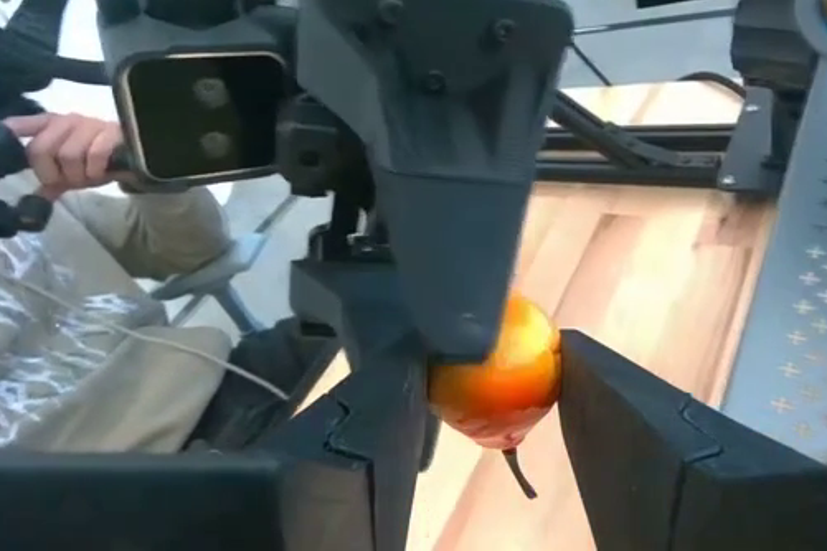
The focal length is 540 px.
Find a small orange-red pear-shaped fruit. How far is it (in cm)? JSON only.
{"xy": [494, 396], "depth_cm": 9.6}
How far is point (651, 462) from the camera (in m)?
0.07
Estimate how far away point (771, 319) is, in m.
0.22
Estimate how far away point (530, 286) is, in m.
0.50
